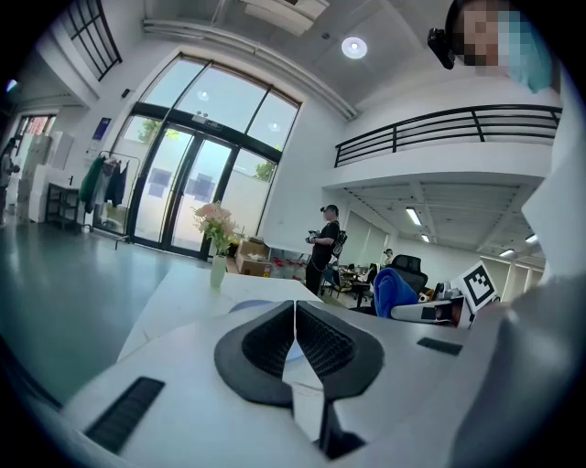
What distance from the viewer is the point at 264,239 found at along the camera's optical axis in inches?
107.69

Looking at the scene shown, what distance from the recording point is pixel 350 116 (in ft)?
10.158

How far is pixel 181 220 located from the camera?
2.215 metres

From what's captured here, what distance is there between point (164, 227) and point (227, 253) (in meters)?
1.349

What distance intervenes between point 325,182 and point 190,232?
3156mm

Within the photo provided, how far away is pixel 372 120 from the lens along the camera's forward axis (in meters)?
2.566

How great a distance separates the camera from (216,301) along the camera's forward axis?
413 mm

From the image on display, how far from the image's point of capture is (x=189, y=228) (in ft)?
7.539

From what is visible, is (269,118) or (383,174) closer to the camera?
(383,174)

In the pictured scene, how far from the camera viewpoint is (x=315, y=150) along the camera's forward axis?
306.1cm

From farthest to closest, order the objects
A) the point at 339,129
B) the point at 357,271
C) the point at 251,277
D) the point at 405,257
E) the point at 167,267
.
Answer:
the point at 357,271
the point at 339,129
the point at 167,267
the point at 405,257
the point at 251,277

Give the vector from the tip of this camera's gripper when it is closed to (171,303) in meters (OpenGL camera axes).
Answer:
(-0.364, -0.153, -0.192)

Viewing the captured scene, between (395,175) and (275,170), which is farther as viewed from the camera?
(275,170)

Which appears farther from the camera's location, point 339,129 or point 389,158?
point 339,129

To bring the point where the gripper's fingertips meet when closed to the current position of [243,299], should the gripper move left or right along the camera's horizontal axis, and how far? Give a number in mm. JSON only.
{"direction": "left", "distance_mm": 200}

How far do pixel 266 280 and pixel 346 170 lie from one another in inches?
112.75

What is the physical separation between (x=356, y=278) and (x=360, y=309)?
2.808 meters

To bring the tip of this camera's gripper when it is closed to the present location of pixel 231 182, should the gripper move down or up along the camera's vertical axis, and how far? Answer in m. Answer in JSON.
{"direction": "up", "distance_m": 1.096}

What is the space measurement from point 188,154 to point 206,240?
5.659 feet

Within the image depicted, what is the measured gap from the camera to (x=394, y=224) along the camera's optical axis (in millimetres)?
4823

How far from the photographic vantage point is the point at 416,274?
3.671 ft

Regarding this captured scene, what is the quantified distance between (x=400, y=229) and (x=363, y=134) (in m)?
4.433

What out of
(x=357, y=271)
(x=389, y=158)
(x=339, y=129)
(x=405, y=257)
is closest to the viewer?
(x=405, y=257)

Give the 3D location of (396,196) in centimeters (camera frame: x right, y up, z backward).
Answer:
(253.4, 92.1, -286.4)

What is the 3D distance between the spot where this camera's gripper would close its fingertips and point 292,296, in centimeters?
58.1

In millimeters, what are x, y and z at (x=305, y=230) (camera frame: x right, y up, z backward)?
(279, 64, -3163)

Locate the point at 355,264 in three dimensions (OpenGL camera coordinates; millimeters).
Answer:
(2226, -1110, -4626)
